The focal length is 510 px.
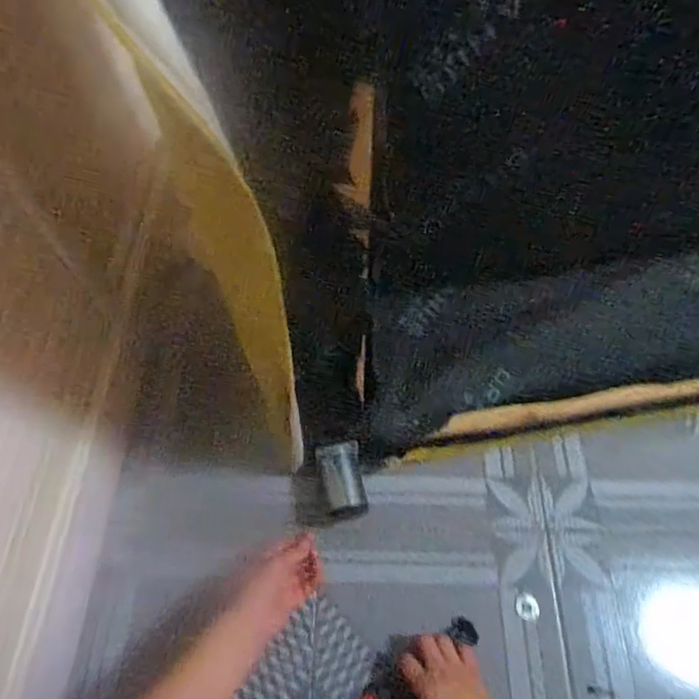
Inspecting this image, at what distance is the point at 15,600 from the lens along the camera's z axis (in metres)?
0.522

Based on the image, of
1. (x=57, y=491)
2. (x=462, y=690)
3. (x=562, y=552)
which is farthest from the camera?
(x=562, y=552)

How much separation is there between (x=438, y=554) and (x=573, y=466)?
0.224 m

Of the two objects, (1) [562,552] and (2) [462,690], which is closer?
(2) [462,690]

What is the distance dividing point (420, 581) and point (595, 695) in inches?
9.01

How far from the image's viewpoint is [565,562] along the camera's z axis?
0.651 m

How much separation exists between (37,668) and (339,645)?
33.2cm

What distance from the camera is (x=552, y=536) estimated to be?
667 mm

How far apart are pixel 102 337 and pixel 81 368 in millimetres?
62

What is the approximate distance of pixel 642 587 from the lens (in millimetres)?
641

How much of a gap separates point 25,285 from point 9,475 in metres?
0.202

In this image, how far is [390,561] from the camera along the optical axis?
64.9 centimetres

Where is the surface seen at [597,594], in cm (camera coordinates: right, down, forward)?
(31.0, 30.7, 63.6)

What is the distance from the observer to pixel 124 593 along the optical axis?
639mm

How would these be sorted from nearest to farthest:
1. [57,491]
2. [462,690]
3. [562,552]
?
[462,690], [57,491], [562,552]

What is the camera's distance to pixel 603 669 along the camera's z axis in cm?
59.4

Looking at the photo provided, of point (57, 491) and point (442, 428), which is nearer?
point (57, 491)

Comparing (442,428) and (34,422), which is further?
(442,428)

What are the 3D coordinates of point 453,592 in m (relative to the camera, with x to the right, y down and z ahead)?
(0.130, 0.303, 0.631)

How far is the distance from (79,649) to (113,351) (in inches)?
14.61

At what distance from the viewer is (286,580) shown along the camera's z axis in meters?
0.542

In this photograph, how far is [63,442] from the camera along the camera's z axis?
0.604 meters

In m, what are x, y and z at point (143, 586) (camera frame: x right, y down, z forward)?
(-0.263, 0.304, 0.645)
